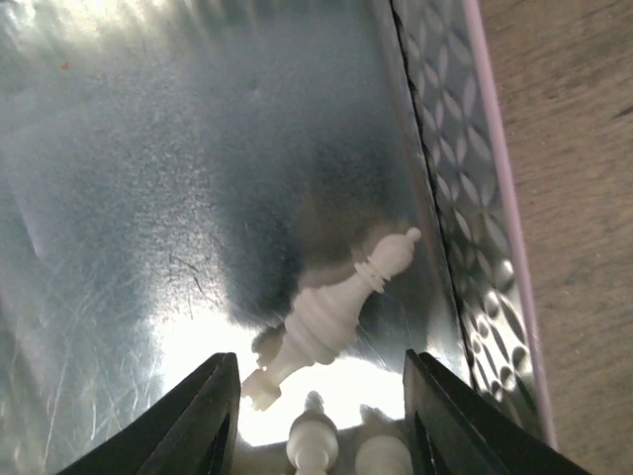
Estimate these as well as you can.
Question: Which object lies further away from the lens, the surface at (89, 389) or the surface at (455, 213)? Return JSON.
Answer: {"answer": "surface at (89, 389)"}

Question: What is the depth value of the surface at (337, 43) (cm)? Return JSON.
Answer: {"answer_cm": 10.3}

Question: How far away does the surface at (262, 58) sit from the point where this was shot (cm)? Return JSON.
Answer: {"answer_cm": 10.5}

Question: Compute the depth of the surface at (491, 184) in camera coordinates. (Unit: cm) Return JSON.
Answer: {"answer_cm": 6.8}

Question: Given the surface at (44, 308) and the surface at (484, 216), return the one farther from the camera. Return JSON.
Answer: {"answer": "surface at (44, 308)"}

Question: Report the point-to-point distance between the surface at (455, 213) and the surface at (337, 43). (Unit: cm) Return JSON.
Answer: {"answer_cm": 5.5}

